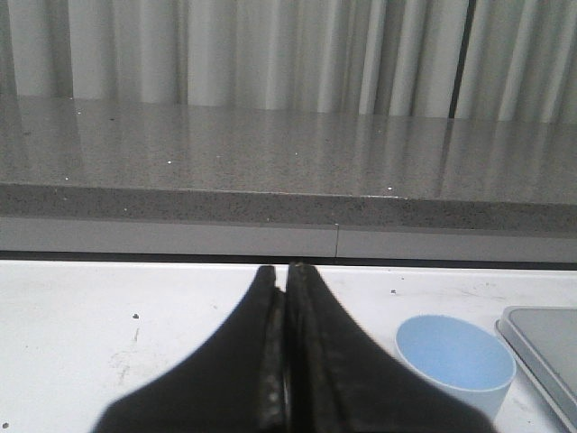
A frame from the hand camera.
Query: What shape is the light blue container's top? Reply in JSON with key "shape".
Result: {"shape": "round"}
Query: Please verify whether the lens is less than 60 cm from point x=404, y=101. Yes or no?
Result: no
Query: Please tell me the depth of the scale at pixel x=545, y=346 as seen from the camera. Roughly is fine.
Result: Looks like 37 cm.
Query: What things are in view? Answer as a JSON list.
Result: ["light blue round container", "grey object at the right edge", "dark gripper", "white table", "grey speckled surface", "pale curtain"]
Query: Which is further off, point x=476, y=85 or the cup at pixel x=455, y=362?
Result: Point x=476, y=85 sits farther back.
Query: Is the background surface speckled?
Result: Yes, it's grey with speckles.
